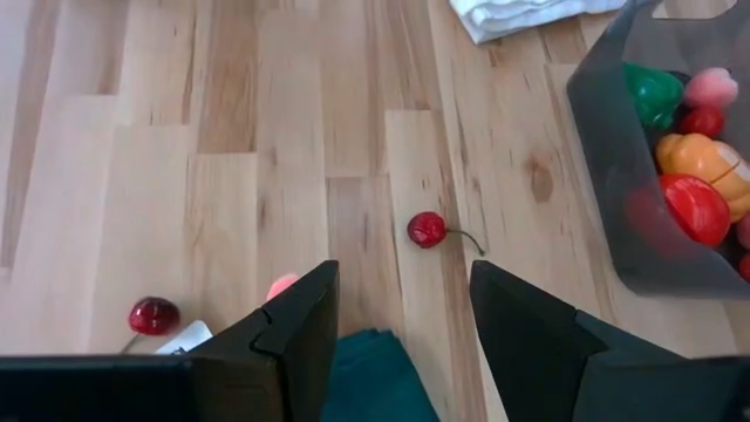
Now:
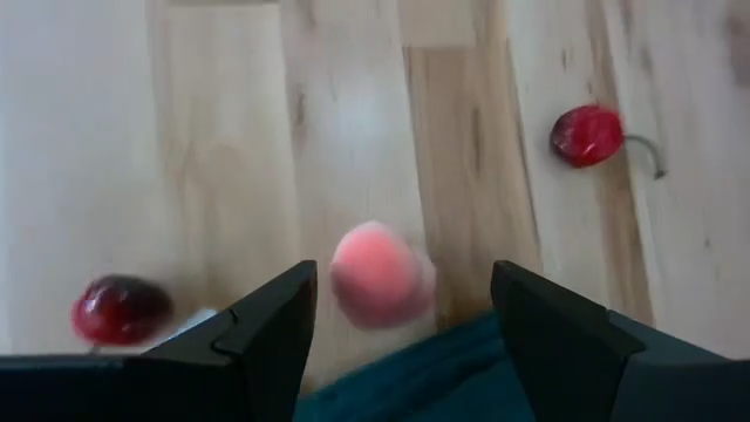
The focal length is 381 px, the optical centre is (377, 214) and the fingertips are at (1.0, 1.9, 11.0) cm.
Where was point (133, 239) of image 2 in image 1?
[162, 279]
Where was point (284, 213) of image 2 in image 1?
[248, 268]
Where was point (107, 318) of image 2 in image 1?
[146, 318]
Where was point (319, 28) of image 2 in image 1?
[279, 166]
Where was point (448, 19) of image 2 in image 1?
[353, 161]
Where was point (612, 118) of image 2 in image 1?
[439, 219]
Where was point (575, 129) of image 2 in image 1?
[419, 225]
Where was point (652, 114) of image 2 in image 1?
[481, 217]
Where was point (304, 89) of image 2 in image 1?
[266, 200]
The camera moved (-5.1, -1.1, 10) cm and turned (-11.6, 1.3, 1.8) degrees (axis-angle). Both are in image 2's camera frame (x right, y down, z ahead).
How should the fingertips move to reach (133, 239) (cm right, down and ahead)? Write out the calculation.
Same point in image 1: (162, 279)
Lens distortion: small
Without the rotation = (162, 279) rotated by (11.6, -1.3, -1.8) degrees = (155, 208)
Parallax in y = 208 - 239 = -31 px
Pixels from centre = 208 - 214 = -6 px
Depth = (focal length × move down - pixels from centre × move ahead) / parallax = (381 × (-1.1) - (-6) × 10) / (-31) = (-419.1 - (-60)) / (-31) = -359.1 / (-31) = 11.6 cm
Right of the camera = (x - centre x) × depth / focal length = (133 - 377) × 11.6 / 381 = -7.4 cm
Down from the camera = (y - centre y) × depth / focal length = (239 - 214) × 11.6 / 381 = 0.8 cm
Offset = (right, down, depth) - fingertips = (-7.4, 0.8, 11.6) - (1.0, 1.9, 11.0) = (-8.4, -1.1, 0.6) cm
If I closed now, would that point be between the fingertips? no
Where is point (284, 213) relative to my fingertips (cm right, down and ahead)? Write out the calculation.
Same point in image 1: (248, 268)
Lens distortion: small
Without the rotation = (248, 268) rotated by (11.6, -1.3, -1.8) degrees = (240, 195)
Parallax in x = 240 - 284 = -44 px
Pixels from centre = 240 - 377 = -137 px
Depth = (focal length × move right - pixels from centre × move ahead) / parallax = (381 × (-5.1) - (-137) × 10) / (-44) = (-1943.1 - (-1370)) / (-44) = -573.1 / (-44) = 13.0 cm
Right of the camera = (x - centre x) × depth / focal length = (284 - 377) × 13.0 / 381 = -3.2 cm
Down from the camera = (y - centre y) × depth / focal length = (213 - 214) × 13.0 / 381 = 0.0 cm
Offset = (right, down, depth) - fingertips = (-3.2, 0.0, 13.0) - (1.0, 1.9, 11.0) = (-4.2, -1.9, 2.0) cm
If I closed now, would that point be between the fingertips? no
